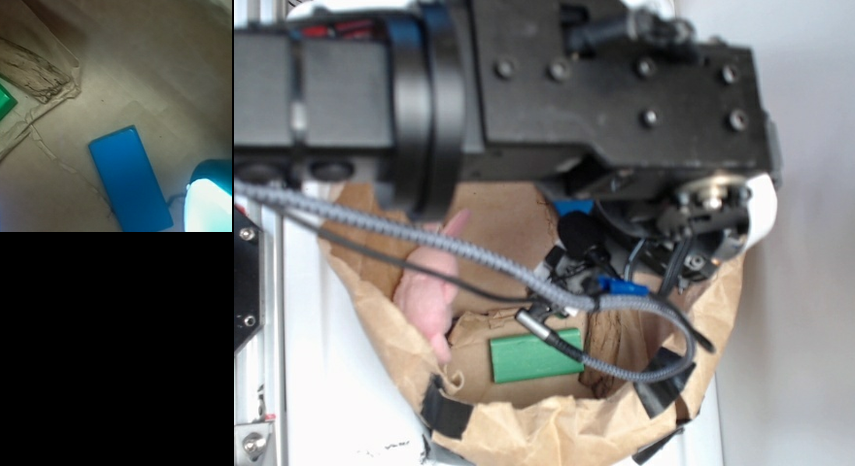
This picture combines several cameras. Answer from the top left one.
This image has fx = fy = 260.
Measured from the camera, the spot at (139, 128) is 16.9 centimeters away.
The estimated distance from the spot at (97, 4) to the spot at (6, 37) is 6.1 centimeters.
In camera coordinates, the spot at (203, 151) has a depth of 17.3 centimeters.
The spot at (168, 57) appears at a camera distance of 15.3 centimeters.
